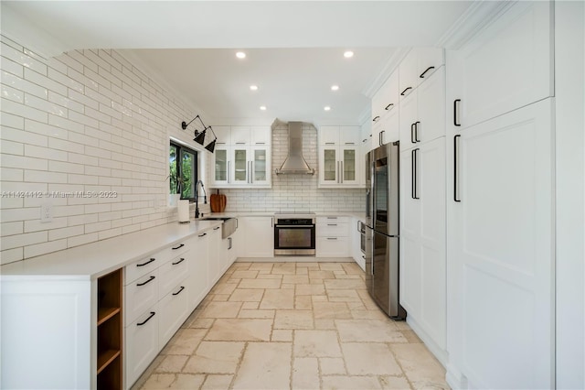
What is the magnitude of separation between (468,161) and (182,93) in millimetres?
3371

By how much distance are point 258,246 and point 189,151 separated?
2.03 metres

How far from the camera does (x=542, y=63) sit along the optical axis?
0.99m

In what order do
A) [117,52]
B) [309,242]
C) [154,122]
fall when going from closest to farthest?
1. [117,52]
2. [154,122]
3. [309,242]

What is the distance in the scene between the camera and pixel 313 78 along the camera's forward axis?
2908mm

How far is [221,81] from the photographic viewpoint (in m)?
2.97

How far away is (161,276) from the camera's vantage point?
178cm

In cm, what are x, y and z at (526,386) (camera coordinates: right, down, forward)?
(103, 84, 106)

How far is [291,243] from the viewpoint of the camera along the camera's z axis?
437cm

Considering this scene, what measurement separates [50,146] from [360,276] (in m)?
3.66

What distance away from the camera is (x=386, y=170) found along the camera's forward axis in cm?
243

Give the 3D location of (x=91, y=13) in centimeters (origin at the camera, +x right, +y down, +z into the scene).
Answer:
(-109, -99, 131)

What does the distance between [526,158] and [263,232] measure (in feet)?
12.4

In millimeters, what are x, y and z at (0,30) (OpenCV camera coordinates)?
(-1545, -868, 1277)

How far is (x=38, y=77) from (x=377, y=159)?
275 centimetres

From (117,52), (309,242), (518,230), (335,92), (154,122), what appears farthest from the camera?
(309,242)

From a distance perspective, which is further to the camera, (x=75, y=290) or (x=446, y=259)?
(x=446, y=259)

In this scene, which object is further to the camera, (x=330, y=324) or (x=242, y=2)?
(x=330, y=324)

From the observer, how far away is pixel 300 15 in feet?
4.34

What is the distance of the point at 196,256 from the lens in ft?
8.14

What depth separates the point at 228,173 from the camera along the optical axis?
182 inches

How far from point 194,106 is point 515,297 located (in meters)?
4.12

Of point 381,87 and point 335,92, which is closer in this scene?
point 381,87
